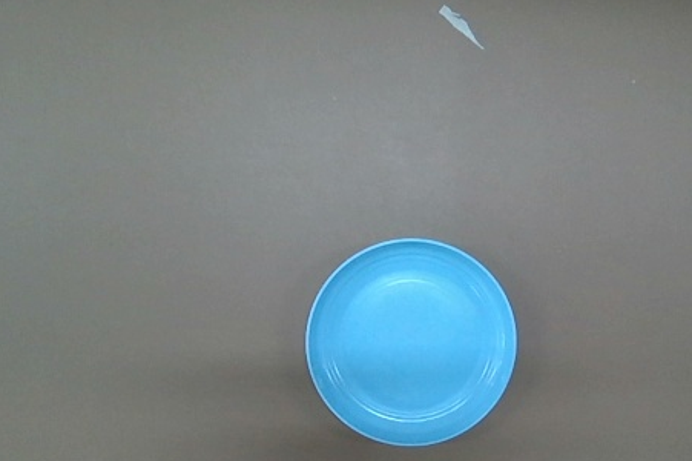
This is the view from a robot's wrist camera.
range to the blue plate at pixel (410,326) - 57.8 cm
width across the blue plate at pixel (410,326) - 19.8 cm
